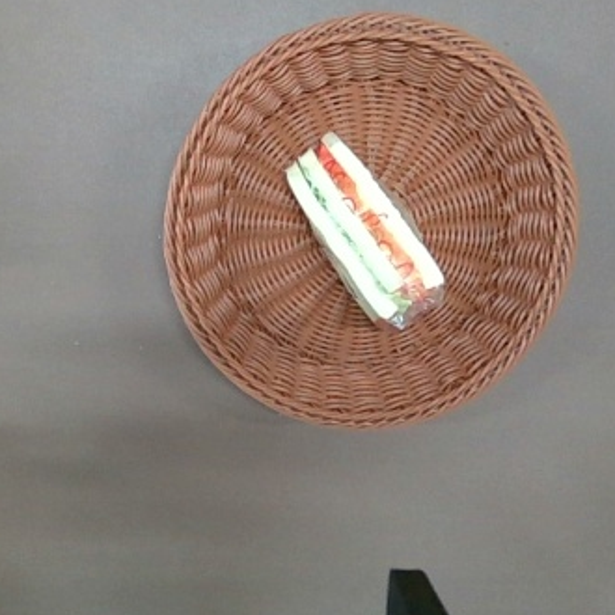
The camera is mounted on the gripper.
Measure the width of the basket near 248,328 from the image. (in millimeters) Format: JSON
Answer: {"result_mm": 291}
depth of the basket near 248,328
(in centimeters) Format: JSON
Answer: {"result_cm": 57.1}
